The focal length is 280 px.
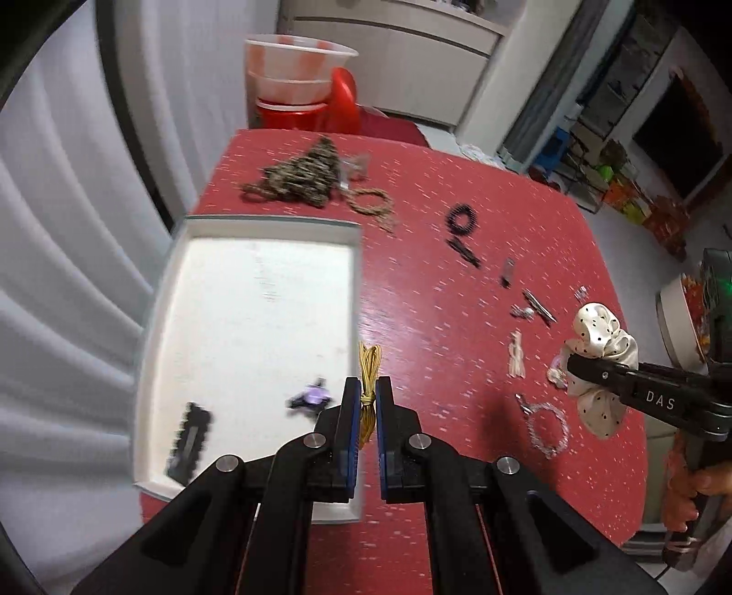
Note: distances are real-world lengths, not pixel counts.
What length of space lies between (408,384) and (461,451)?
91 mm

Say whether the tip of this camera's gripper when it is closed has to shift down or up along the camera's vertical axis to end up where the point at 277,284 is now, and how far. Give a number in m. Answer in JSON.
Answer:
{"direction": "up", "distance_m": 0.065}

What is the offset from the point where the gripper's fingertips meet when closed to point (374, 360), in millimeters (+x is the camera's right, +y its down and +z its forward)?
(3, -12, 4)

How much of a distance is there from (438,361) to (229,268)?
24.6 cm

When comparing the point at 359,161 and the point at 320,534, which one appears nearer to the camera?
the point at 320,534

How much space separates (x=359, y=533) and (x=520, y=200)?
1.857 ft

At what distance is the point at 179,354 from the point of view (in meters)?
0.235

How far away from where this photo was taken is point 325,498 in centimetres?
6.1

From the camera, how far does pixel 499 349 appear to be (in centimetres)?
30.6

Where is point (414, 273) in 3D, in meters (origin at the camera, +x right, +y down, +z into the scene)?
(0.054, -0.046, 0.327)

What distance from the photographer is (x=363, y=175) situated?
1.238 feet

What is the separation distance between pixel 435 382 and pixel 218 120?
2.852ft

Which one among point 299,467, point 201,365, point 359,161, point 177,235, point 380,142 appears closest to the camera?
point 299,467

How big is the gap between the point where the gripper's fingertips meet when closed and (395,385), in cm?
14.5

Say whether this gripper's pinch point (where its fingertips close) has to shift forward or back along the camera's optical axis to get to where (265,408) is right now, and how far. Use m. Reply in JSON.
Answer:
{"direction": "forward", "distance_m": 0.103}

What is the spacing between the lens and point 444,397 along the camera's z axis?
0.892ft

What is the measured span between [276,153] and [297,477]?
456mm

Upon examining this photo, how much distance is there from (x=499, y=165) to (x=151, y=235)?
1827mm

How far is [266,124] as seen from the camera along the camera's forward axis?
93.1 centimetres

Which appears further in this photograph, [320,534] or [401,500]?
[320,534]

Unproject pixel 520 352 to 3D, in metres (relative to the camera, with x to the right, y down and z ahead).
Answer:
(0.186, 0.048, 0.310)

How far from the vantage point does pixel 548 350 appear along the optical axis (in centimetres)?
32.1

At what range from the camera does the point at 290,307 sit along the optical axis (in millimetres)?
277

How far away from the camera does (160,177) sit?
446 millimetres

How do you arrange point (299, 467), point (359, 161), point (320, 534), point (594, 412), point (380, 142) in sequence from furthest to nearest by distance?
point (380, 142), point (359, 161), point (320, 534), point (594, 412), point (299, 467)

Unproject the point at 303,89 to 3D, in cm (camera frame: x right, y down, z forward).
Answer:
(-23.7, -81.0, 77.4)
